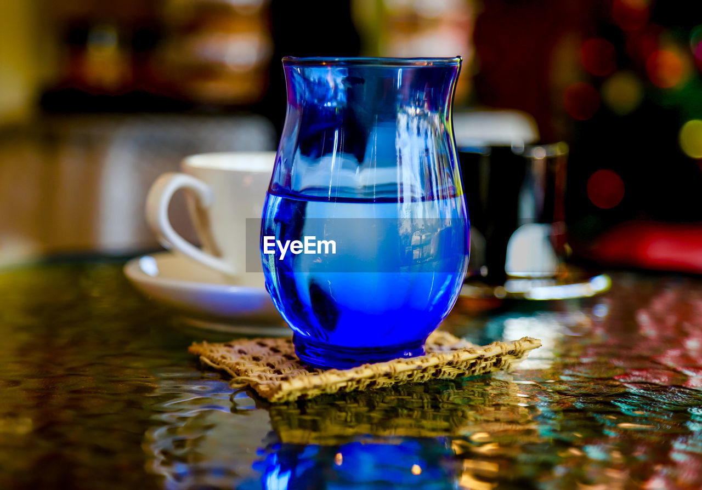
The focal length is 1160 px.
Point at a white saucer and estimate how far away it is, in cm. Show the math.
Pixel: (204, 295)
Edge pixels: (125, 264), (290, 331)
Apparent size = sqrt((290 - 125)^2 + (331 - 264)^2) = 178 px
Real size ≈ 8.1 cm
Distance = focal length * real size / apparent size = 1160 * 8.1 / 178 = 52.8 cm
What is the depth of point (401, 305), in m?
0.43
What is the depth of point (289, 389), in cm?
41.1
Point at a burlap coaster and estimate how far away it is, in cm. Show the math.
Pixel: (311, 382)
Edge pixels: (191, 351), (539, 345)
Apparent size = sqrt((539 - 191)^2 + (351 - 345)^2) = 348 px
Real size ≈ 13.5 cm
Distance = focal length * real size / apparent size = 1160 * 13.5 / 348 = 45.0 cm
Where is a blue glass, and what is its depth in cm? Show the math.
Pixel: (366, 207)
Edge pixels: (356, 365), (375, 60)
Apparent size = sqrt((375 - 356)^2 + (365 - 60)^2) = 306 px
Real size ≈ 11.4 cm
Distance = focal length * real size / apparent size = 1160 * 11.4 / 306 = 43.2 cm
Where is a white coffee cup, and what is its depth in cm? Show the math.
Pixel: (215, 208)
Edge pixels: (205, 265), (225, 153)
Apparent size = sqrt((225 - 205)^2 + (265 - 153)^2) = 114 px
Real size ≈ 5.5 cm
Distance = focal length * real size / apparent size = 1160 * 5.5 / 114 = 56.0 cm
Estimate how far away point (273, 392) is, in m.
0.41
